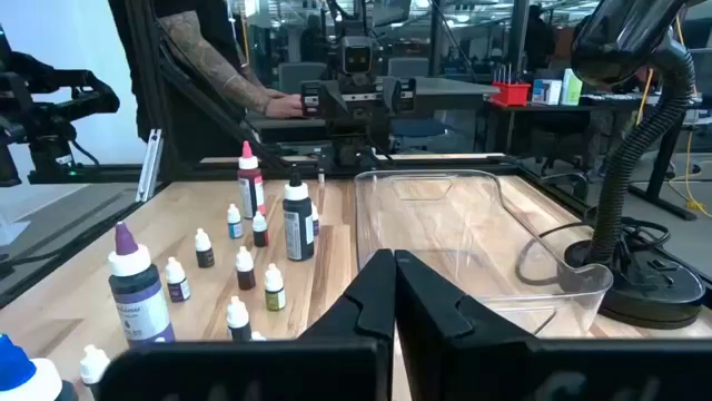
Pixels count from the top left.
Along the gripper's pointing direction, would the taller purple-tipped bottle lie beyond a 9.5 inches advance?
No.
In which lateral direction, left or right, does the taller purple-tipped bottle sit relative to the gripper?
Left.
